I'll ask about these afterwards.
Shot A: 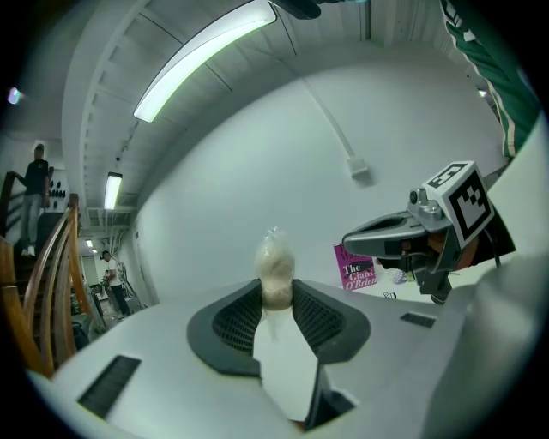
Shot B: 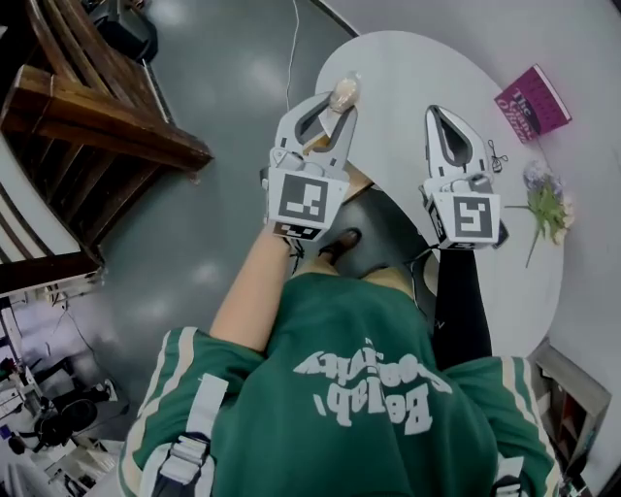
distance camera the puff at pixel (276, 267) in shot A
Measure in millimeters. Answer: Roughly 100 mm.
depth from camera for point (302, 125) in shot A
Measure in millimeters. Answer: Roughly 678 mm.
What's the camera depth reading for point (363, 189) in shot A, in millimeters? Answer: Roughly 572 mm.
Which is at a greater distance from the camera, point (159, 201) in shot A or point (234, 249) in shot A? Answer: Point (159, 201) in shot A.
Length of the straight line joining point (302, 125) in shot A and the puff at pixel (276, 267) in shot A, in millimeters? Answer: Roughly 854 mm.
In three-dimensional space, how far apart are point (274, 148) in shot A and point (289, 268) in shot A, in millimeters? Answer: Roughly 806 mm.
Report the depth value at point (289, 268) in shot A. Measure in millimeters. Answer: Roughly 102 mm.
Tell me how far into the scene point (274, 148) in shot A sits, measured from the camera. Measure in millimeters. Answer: Roughly 749 mm.
